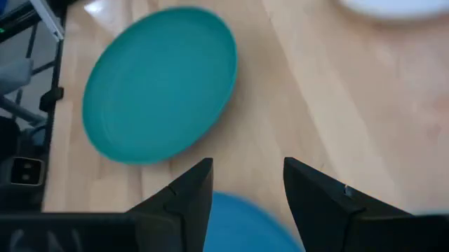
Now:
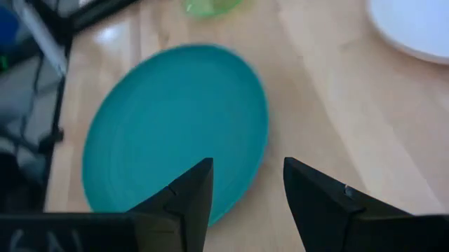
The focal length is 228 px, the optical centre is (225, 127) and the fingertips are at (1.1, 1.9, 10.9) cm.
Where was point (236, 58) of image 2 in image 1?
[217, 19]
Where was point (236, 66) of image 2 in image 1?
[216, 28]
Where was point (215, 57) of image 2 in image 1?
[198, 19]
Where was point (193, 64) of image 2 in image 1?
[179, 23]
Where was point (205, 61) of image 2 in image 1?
[189, 21]
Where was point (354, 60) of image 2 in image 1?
[315, 20]
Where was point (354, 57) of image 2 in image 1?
[315, 18]
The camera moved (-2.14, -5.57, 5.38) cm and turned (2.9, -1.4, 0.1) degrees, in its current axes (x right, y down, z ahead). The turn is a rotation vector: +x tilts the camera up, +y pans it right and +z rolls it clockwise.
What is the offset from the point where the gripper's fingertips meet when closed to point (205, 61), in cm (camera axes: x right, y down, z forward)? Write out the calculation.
In image 1: (189, 21)
Lens distortion: small
With the camera's turn undone = (189, 21) rotated by (-2.9, 1.4, -0.1) degrees = (195, 35)
Shift in y = 35 - 61 = -26 px
Pixels from centre = 35 - 127 = -92 px
Depth = (focal length × move down - pixels from centre × move ahead) / shift = (228 × (-5.57) - (-92) × 5.38) / (-26) = (-1269.96 - (-494.96)) / (-26) = -775 / (-26) = 29.8 cm
Right of the camera = (x - centre x) × depth / focal length = (205 - 225) × 29.8 / 228 = -2.6 cm
Down from the camera = (y - centre y) × depth / focal length = (61 - 127) × 29.8 / 228 = -8.6 cm
From the fingertips = (right, down, depth) - fingertips = (-2.6, -8.6, 29.8) - (1.1, 1.9, 10.9) = (-3.7, -10.5, 18.9) cm
Between the fingers? no
